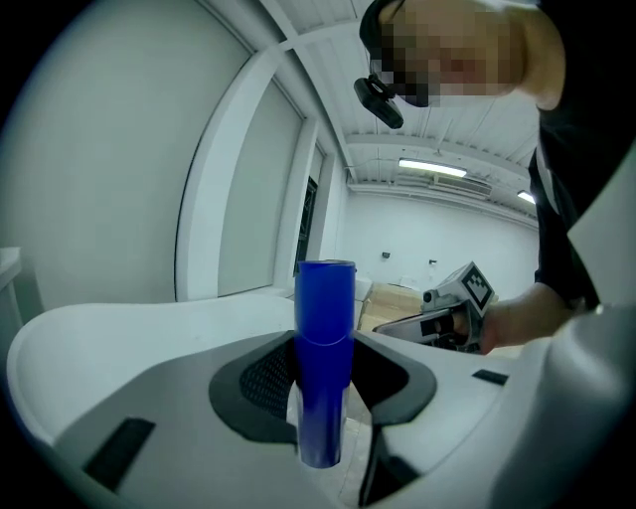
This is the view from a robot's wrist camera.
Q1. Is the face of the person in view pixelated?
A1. Yes, the person's face is pixelated.

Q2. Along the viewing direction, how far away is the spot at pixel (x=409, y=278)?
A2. 2.74 m

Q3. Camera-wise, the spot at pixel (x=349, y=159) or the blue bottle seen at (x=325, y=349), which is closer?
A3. the blue bottle seen at (x=325, y=349)

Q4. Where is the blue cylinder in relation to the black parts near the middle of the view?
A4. The blue cylinder is between the black parts.

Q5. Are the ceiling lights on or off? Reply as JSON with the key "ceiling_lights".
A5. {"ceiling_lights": "on"}

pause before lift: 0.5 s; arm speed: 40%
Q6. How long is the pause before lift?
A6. 0.5 s

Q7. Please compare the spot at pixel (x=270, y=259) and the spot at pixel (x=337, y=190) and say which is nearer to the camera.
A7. the spot at pixel (x=270, y=259)

